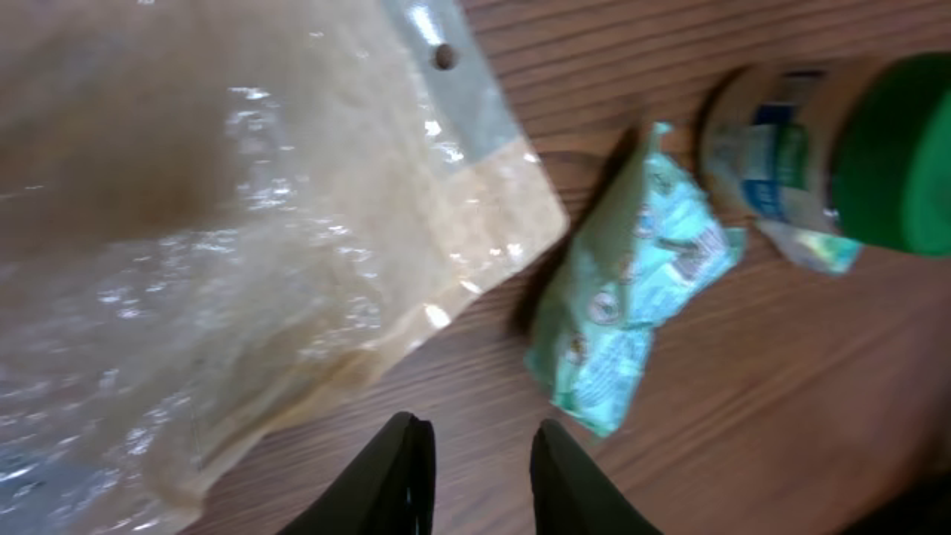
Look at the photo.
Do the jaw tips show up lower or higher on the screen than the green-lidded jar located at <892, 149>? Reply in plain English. The jaw tips are lower in the image.
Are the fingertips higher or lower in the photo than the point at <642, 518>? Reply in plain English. In the photo, the fingertips appear higher than the point at <642, 518>.
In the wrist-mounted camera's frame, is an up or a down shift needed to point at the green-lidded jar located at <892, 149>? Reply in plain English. To point straight at the green-lidded jar located at <892, 149>, the robot's hand shifts in its camera picture up.
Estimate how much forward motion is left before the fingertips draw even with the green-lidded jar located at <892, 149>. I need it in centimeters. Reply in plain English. Along the tool axis, the green-lidded jar located at <892, 149> sits beyond the tool tip by 8cm.
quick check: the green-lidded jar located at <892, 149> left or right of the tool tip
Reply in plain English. With respect to the fingers, the green-lidded jar located at <892, 149> is located on the right.
